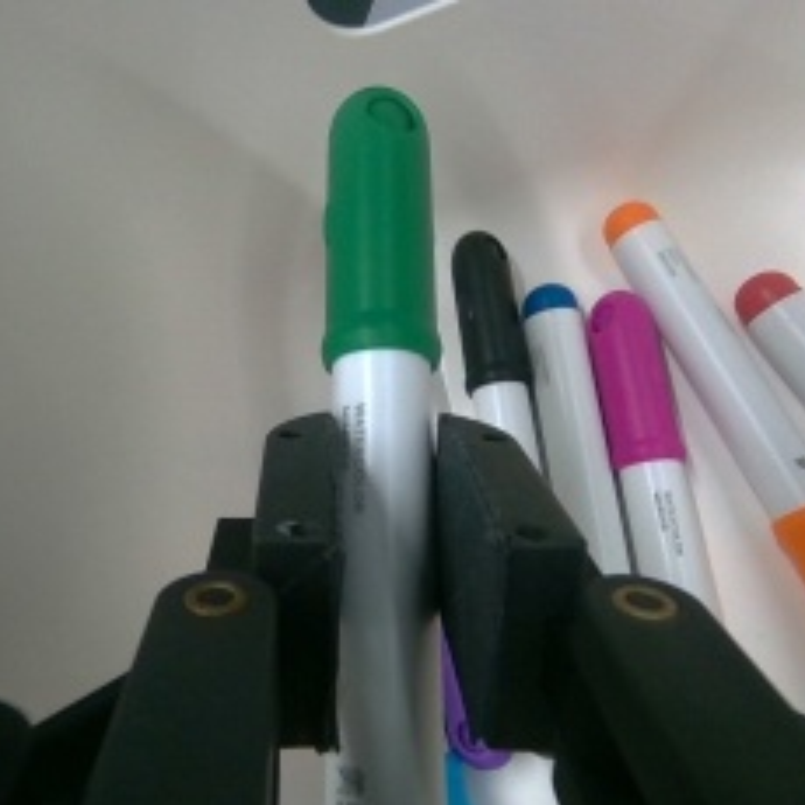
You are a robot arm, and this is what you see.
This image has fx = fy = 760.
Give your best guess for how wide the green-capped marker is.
Something like 1.6 centimeters.
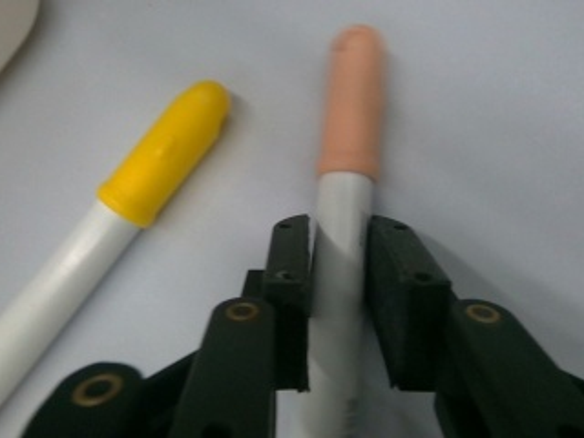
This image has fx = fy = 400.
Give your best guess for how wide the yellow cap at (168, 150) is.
Something like 1.7 centimeters.
